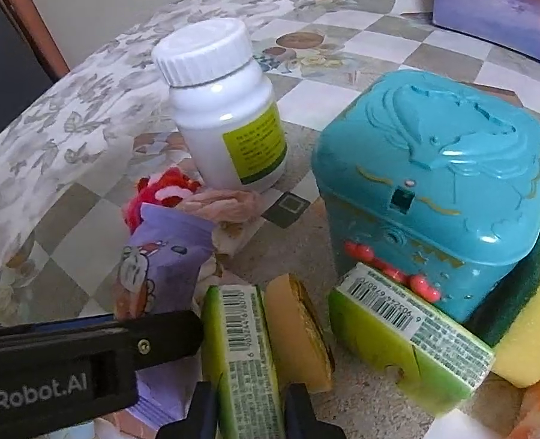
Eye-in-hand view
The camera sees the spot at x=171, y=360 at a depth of 4.7 inches.
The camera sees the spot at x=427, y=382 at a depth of 4.4 inches.
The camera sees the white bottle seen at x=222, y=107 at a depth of 7.1 inches.
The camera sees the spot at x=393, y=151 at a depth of 4.4 inches.
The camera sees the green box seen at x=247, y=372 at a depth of 4.5 inches.
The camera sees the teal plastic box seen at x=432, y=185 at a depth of 4.0 inches.
